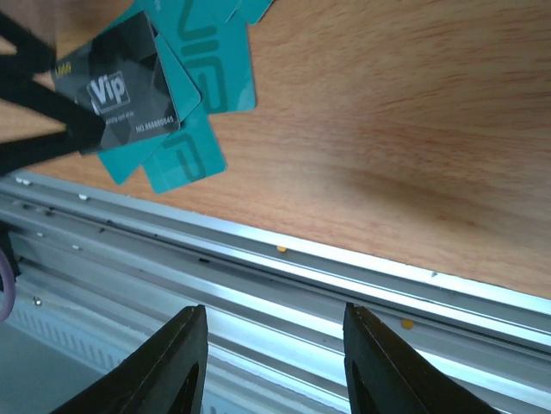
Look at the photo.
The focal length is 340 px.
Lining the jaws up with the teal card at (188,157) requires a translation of 4 centimeters to the left and 2 centimeters up.
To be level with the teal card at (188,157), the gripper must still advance 9 centimeters.
